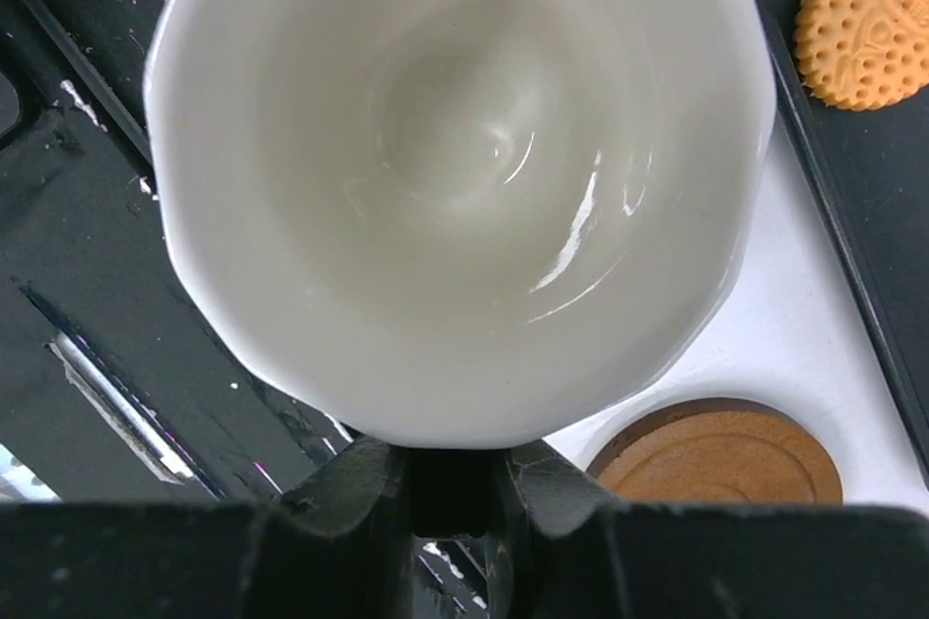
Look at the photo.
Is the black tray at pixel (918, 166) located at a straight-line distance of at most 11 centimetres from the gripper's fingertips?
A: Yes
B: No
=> B
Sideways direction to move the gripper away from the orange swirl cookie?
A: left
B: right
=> A
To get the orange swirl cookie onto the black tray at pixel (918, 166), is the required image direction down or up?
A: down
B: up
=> A
